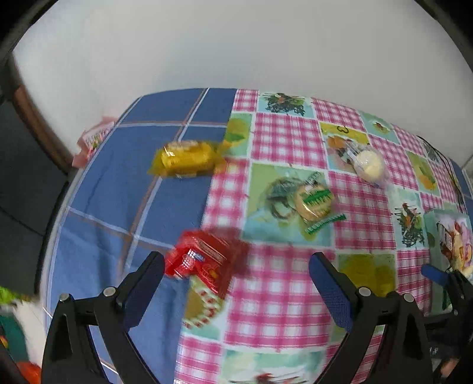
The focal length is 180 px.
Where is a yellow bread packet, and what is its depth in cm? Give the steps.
Location: (188, 157)
Opposite edges: (187, 140), (187, 177)
Apparent span = 177 − 140 = 37 px
True span ≈ 5.2 cm
Depth = focal length × true span ÷ apparent span = 180 × 5.2 ÷ 37 = 25.3 cm
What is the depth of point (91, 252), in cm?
20.1
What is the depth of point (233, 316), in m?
0.173
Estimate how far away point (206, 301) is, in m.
0.181
